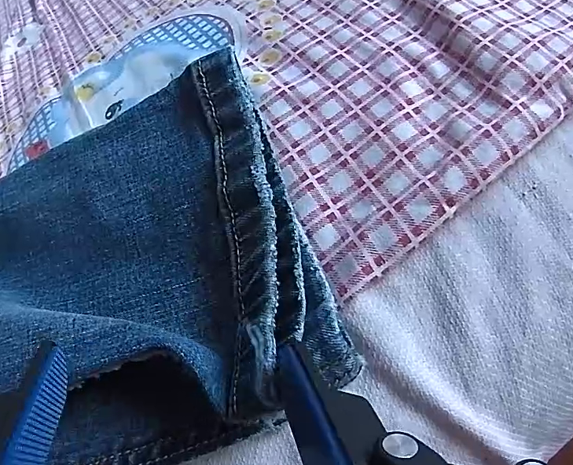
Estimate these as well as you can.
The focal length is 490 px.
| deeper of the surface at (363, 276) and the surface at (401, 98) | the surface at (401, 98) |
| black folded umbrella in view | no |
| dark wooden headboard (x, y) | dark wooden headboard not visible |
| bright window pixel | can't see any bright window |
| the leg hems seen at (238, 211) depth from viewpoint | 17 centimetres |
